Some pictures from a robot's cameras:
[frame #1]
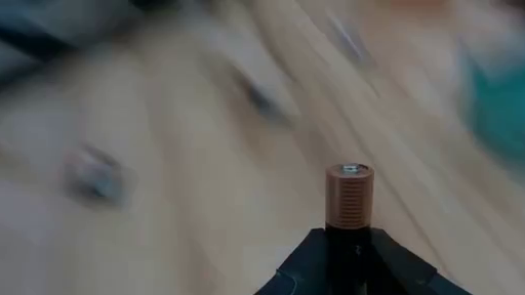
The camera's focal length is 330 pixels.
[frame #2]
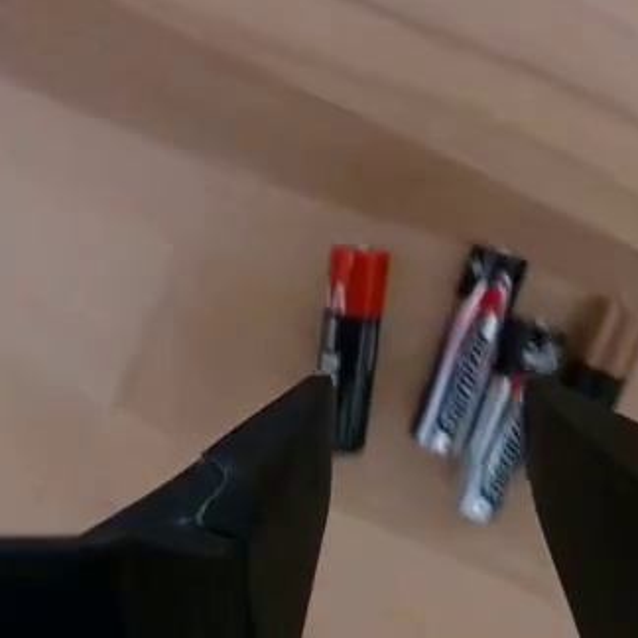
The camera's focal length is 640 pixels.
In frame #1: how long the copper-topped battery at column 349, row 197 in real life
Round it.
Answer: 2 centimetres.
